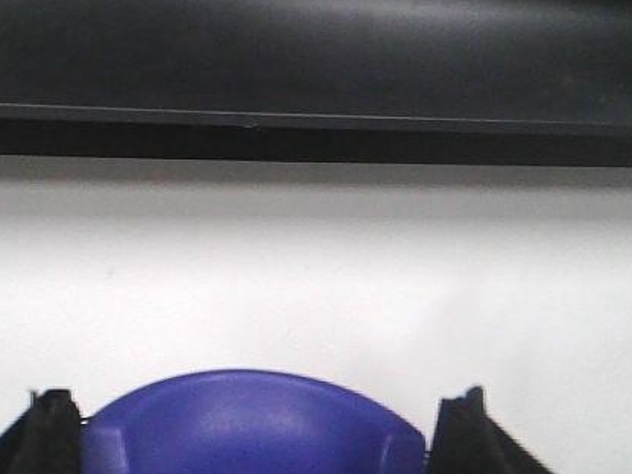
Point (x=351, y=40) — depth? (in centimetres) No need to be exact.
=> Around 36 centimetres.
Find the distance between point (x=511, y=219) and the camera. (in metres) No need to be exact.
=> The camera is 0.46 metres from point (x=511, y=219).
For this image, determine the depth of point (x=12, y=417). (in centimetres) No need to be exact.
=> Estimated at 41 centimetres.
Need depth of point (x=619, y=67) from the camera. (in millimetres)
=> Estimated at 402 millimetres.
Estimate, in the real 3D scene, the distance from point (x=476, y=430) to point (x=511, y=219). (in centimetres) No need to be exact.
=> Close to 37 centimetres.
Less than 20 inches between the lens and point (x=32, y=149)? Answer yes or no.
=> Yes.
